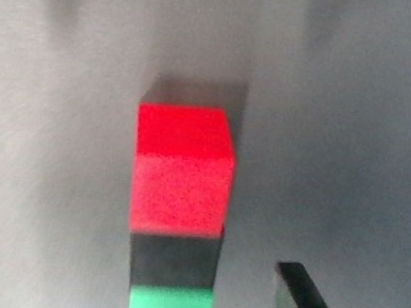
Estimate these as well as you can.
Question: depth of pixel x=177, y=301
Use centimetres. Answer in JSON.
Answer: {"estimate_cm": 24.2}

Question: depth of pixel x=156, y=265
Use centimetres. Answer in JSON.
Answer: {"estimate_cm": 22.9}

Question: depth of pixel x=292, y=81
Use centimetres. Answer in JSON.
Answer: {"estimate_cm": 22.4}

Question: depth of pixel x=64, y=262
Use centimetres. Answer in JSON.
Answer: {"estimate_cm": 26.8}

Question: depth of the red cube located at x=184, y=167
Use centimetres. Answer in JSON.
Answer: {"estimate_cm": 19.8}

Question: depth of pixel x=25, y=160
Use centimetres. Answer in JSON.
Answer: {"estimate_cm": 23.1}

